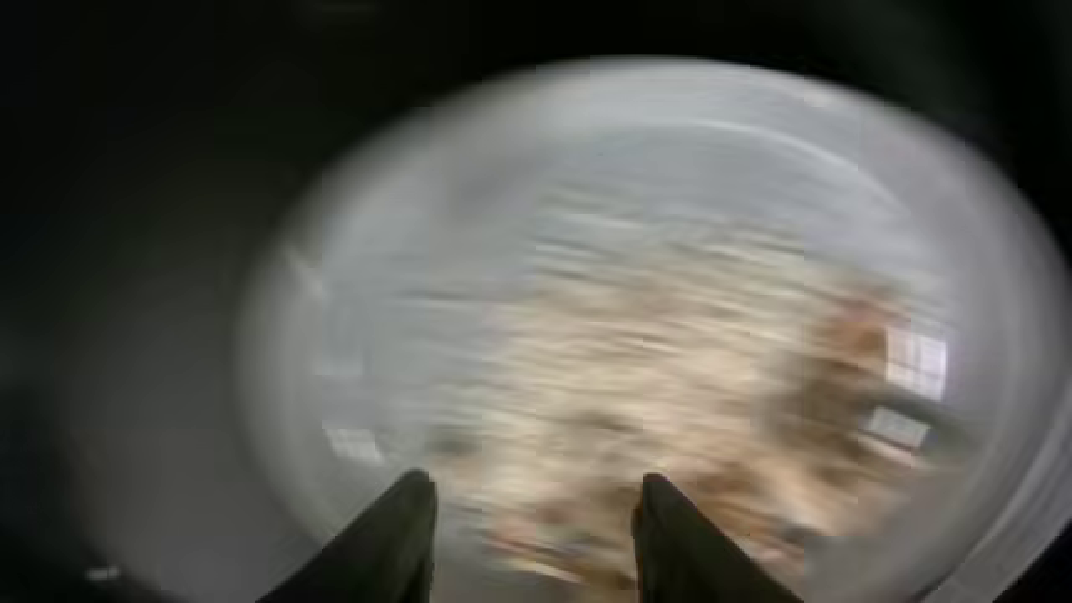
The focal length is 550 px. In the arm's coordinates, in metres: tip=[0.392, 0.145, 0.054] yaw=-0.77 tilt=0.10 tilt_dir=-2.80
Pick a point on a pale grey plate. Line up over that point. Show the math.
Pale grey plate: at (362, 335)
Where the gripper would land: (542, 319)
Offset right in the picture ≈ -0.050 m
Offset up in the picture ≈ -0.007 m
Picture right, in the arm's axes = (cos(yaw), sin(yaw)) = (cos(-0.77), sin(-0.77)) = (0.718, -0.696)
Picture up, in the arm's axes = (-sin(yaw), cos(yaw)) = (0.696, 0.718)
Move = offset right · picture right + offset up · picture up = -0.050 · (0.718, -0.696) + (-0.007) · (0.696, 0.718) = (-0.041, 0.030) m
Target = tip + move = (0.392, 0.145) + (-0.041, 0.030) = (0.351, 0.175) m
Distance to move = √((-0.041)² + 0.030²) = 0.051 m
Lined up already (within 0.02 m)? 0.051 ≥ 0.02, so no
